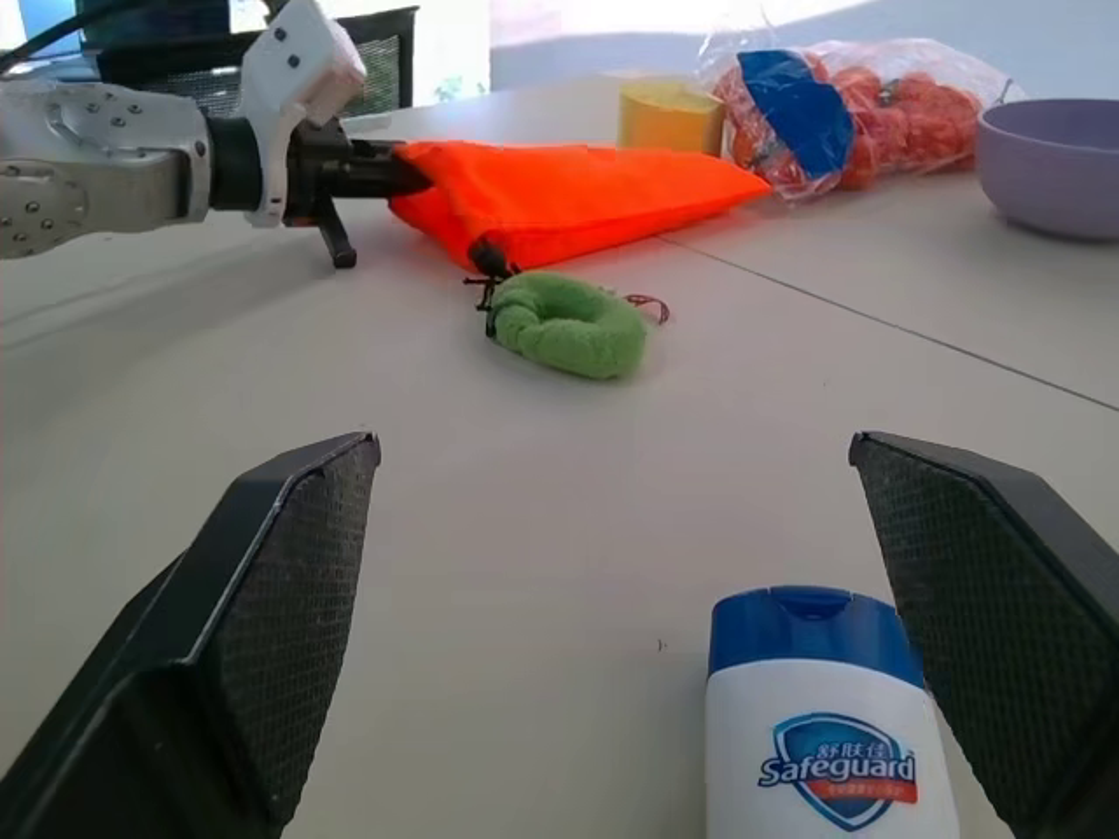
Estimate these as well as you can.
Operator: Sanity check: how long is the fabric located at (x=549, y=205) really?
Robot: It comes to about 19.2 cm.
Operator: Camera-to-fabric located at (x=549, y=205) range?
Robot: The depth is 36.9 cm.
